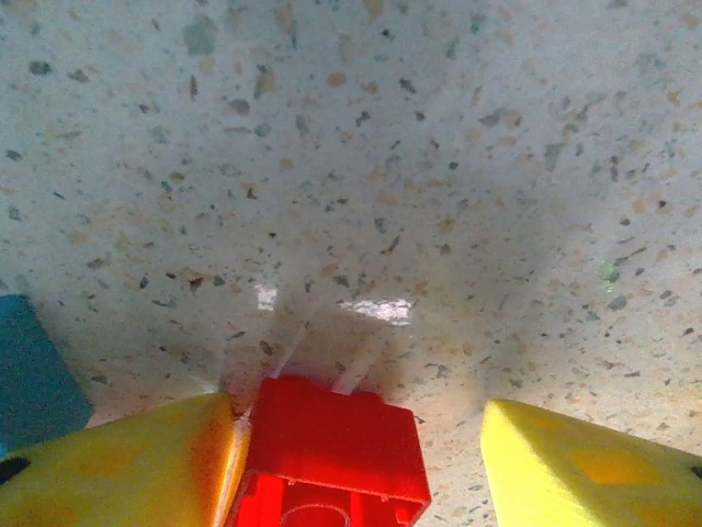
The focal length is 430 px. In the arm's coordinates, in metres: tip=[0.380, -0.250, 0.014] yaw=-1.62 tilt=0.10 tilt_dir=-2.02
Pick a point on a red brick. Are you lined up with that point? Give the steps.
Red brick: at (335, 445)
Where the gripper would land: (356, 419)
Error right in the image ≈ -0.004 m
Error up in the image ≈ 0.007 m, ignoring height (the point only appears below the landing spot because of the viewpoint)
Image right, in the arm's axes = (cos(yaw), sin(yaw)) = (cos(-1.62), sin(-1.62)) = (-0.049, -0.999)
Image up, in the arm's axes = (-sin(yaw), cos(yaw)) = (0.999, -0.049)
Move = error right × image right + error up × image up = -0.004 × (-0.049, -0.999) + 0.007 × (0.999, -0.049) = (0.007, 0.004) m
Target = tip + move = (0.380, -0.250) + (0.007, 0.004) = (0.387, -0.246) m
Distance to move = √(0.007² + 0.004²) = 0.008 m
Lined up (within 0.02 m)? 0.008 < 0.02, so yes
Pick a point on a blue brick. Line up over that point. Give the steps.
Blue brick: at (33, 374)
Where the gripper would land: (356, 419)
Error right in the image ≈ -0.058 m
Error up in the image ≈ 0.022 m
Image right, in the arm's axes = (cos(yaw), sin(yaw)) = (cos(-1.62), sin(-1.62)) = (-0.049, -0.999)
Image up, in the arm's axes = (-sin(yaw), cos(yaw)) = (0.999, -0.049)
Move = error right × image right + error up × image up = -0.058 × (-0.049, -0.999) + 0.022 × (0.999, -0.049) = (0.025, 0.057) m
Target = tip + move = (0.380, -0.250) + (0.025, 0.057) = (0.405, -0.193) m
Distance to move = √(0.025² + 0.057²) = 0.062 m
Lined up before the move (within 0.02 m)? 0.062 ≥ 0.02, so no
